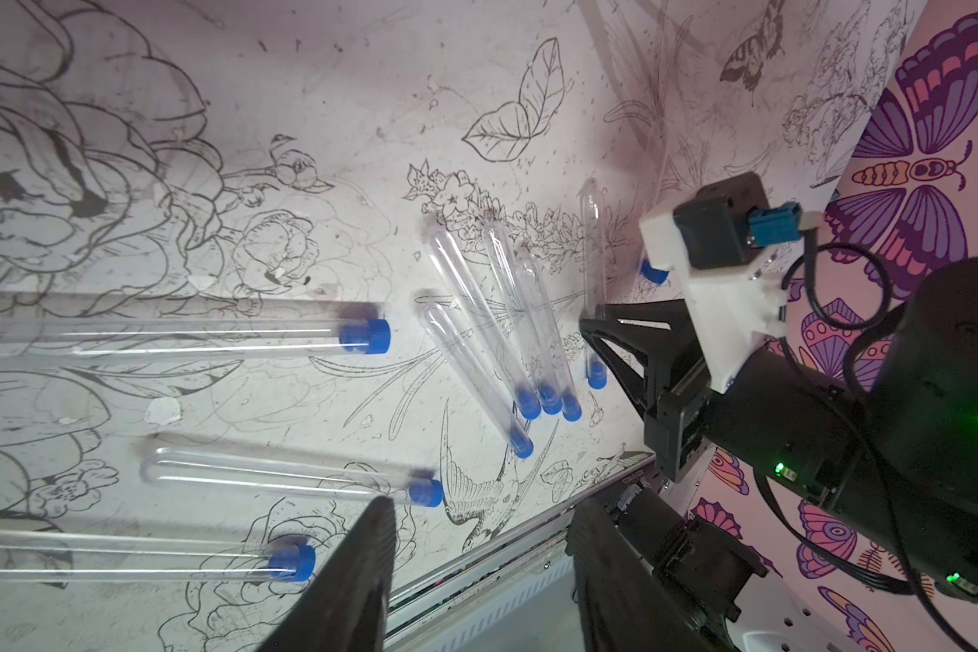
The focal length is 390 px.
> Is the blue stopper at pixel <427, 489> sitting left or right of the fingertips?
Left, I think.
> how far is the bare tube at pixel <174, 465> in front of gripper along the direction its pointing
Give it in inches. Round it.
Around 2in to go.
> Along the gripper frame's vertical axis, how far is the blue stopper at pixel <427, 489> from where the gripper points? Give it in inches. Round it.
Shift 5in down.
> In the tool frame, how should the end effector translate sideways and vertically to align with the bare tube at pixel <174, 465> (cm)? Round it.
Go 13cm to the left and 4cm down.
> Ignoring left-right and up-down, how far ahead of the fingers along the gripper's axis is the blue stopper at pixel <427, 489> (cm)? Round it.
11cm from the fingertips.
